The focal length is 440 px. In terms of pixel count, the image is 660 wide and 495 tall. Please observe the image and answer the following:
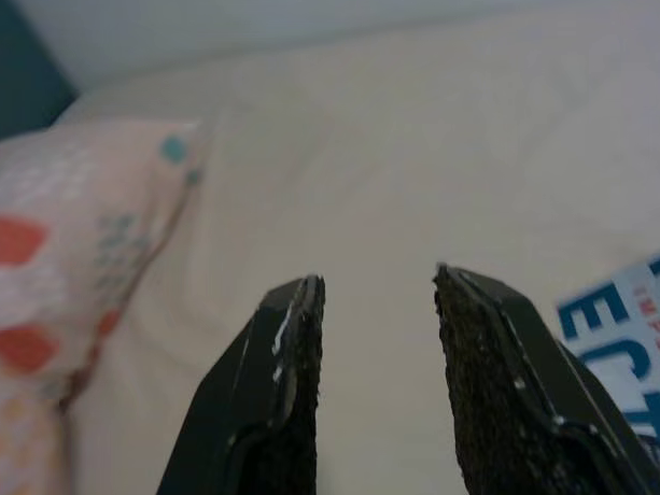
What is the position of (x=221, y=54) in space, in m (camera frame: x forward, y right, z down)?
(0.905, -0.229, -0.403)

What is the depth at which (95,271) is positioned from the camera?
0.427 metres

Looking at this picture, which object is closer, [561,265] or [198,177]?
[561,265]

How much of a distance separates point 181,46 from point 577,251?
840mm

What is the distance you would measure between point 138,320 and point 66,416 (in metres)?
0.111

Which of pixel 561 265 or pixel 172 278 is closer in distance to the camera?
pixel 561 265

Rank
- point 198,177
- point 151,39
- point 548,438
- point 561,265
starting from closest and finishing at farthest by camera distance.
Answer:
point 548,438
point 561,265
point 198,177
point 151,39

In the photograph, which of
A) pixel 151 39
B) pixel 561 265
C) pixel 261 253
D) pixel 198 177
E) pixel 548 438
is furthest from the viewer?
pixel 151 39

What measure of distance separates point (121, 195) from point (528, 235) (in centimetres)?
43.7

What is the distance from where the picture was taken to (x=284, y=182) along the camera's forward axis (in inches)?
22.97

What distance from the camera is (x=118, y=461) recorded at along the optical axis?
382 mm

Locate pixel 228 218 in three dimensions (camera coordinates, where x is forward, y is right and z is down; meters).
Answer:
(0.556, -0.130, -0.035)

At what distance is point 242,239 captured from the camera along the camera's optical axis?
0.526 m

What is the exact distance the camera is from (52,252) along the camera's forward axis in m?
0.391

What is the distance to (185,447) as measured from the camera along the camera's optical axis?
62 millimetres

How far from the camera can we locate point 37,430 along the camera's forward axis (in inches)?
12.87

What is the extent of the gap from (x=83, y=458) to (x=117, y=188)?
27.0cm

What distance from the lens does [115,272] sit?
45.8 cm

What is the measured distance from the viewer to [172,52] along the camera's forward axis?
90.3 centimetres

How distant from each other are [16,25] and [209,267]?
72.3 cm

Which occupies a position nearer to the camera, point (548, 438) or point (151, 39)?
point (548, 438)

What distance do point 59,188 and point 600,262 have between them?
1.747 ft

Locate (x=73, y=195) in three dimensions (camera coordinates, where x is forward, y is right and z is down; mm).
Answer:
(441, -261, -53)
